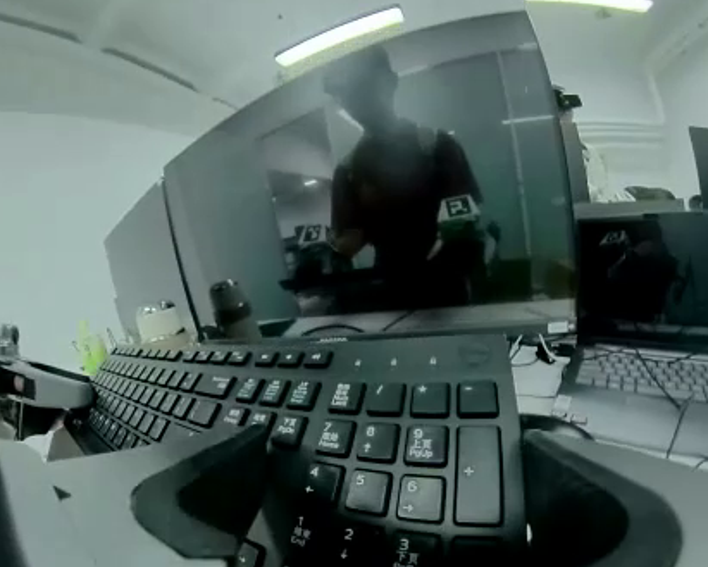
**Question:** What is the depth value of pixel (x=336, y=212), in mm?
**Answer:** That's 321 mm.

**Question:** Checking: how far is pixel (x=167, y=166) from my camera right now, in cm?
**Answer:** I'd estimate 43.5 cm.

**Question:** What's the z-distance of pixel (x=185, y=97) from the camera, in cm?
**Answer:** 247.3 cm from the camera.

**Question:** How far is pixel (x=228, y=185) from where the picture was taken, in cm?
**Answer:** The camera is 38.2 cm from pixel (x=228, y=185).

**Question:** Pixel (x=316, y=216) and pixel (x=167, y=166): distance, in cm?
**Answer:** My estimate is 35.6 cm.

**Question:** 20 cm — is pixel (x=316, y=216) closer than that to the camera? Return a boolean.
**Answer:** False

